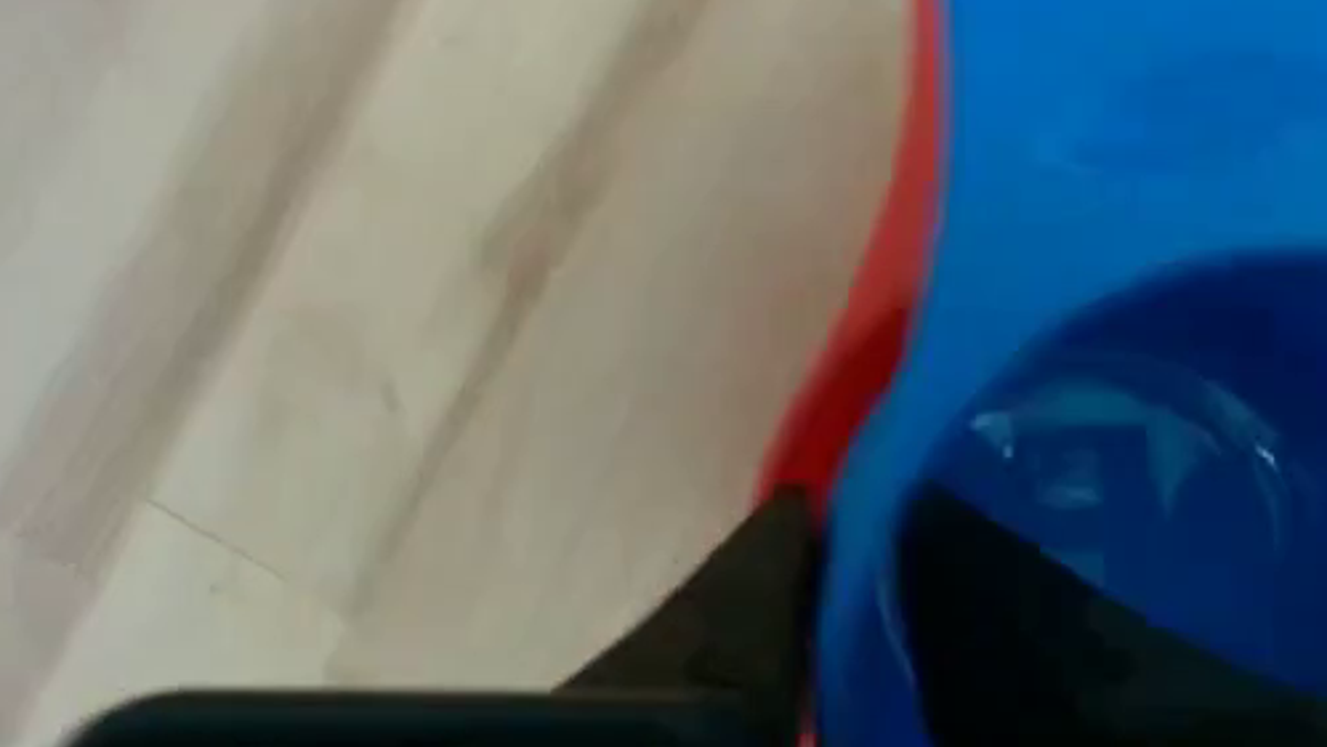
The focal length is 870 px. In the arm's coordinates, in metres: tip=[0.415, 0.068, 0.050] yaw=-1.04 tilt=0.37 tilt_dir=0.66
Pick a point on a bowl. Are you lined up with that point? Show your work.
Bowl: at (1104, 455)
Spot straight below the gripper: (850, 513)
Offset right in the picture ≈ 0.044 m
Offset up in the picture ≈ 0.004 m
Picture right, in the arm's axes = (cos(yaw), sin(yaw)) = (cos(-1.04), sin(-1.04)) = (0.506, -0.862)
Picture up, in the arm's axes = (-sin(yaw), cos(yaw)) = (0.862, 0.506)
Move = offset right · picture right + offset up · picture up = 0.044 · (0.506, -0.862) + 0.004 · (0.862, 0.506) = (0.026, -0.036) m
New position = tip + move = (0.415, 0.068) + (0.026, -0.036) = (0.441, 0.032) m
Length of the move = √(0.026² + (-0.036)²) = 0.044 m
Lined up (within 0.02 m)? 0.044 ≥ 0.02, so no
